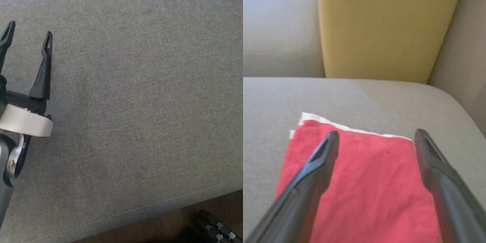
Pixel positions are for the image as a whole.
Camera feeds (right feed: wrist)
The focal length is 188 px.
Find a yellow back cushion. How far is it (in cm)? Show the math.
Pixel: (389, 21)
Edge pixels: (319, 25), (450, 25)
Apparent span = 450 − 319 = 131 px
True span ≈ 31.1 cm
Distance = focal length × true span / apparent span = 188 × 31.1 / 131 = 44.6 cm
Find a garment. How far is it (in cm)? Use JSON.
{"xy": [366, 189], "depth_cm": 18.7}
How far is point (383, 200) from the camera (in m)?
0.188
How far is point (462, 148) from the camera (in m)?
0.298
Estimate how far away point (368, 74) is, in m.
0.511
